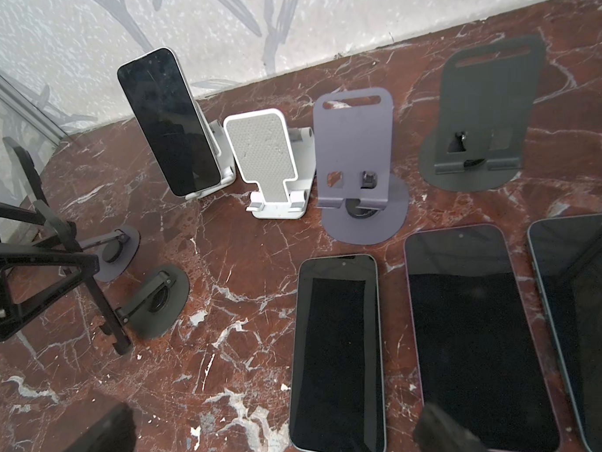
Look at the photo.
Along the approach direction, how far is the dark-grey stand @ column 471, row 152 past the fingertips?
182mm
how far sideways is the black phone @ column 336, row 423 from the tool tip
50mm to the right
Is the target, the dark-grey stand @ column 471, row 152, left or right of where the fingers are?
Right
Tell me the up/down offset of the black phone @ column 336, row 423 relative to the end effector's line of sight in the wrist image.
116mm down
Along the gripper's forward direction, how far do the fingertips have left to the black phone @ column 336, row 423?
78mm
Robot, how far up or down in your own frame do you need to shift to line up with the dark-grey stand @ column 471, row 152?
45mm up
